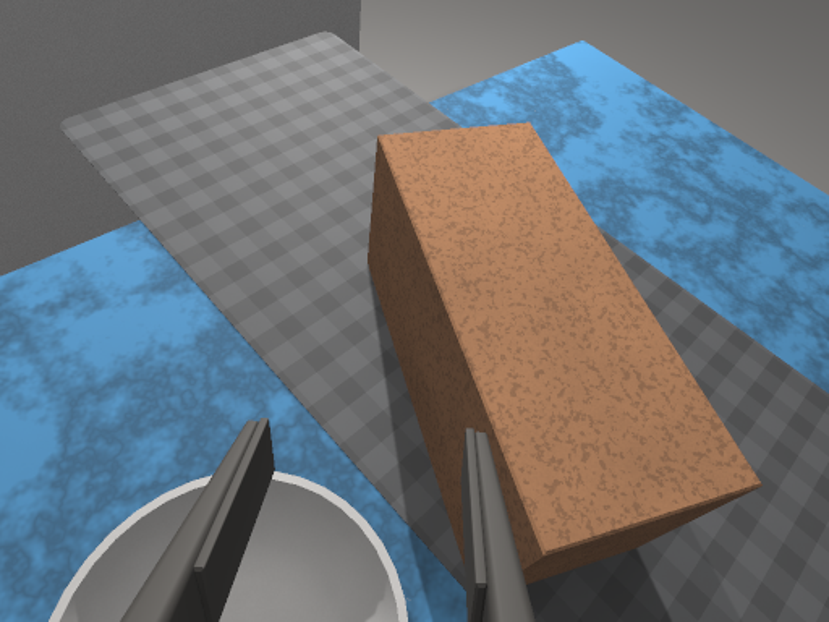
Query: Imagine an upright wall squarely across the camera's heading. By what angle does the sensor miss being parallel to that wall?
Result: 54°
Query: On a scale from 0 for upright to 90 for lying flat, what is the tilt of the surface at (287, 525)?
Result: 44°
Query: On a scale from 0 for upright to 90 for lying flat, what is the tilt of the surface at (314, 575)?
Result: 60°
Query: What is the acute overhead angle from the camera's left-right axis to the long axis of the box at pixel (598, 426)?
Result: 73°
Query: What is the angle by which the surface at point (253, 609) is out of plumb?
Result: 90°
